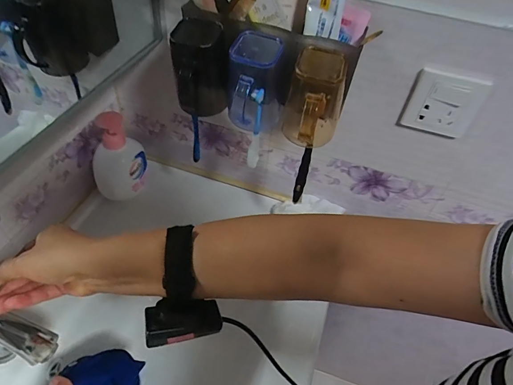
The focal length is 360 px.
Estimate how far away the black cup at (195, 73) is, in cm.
46.2
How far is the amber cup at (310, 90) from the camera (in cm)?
43.9
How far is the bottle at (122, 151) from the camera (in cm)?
64.1
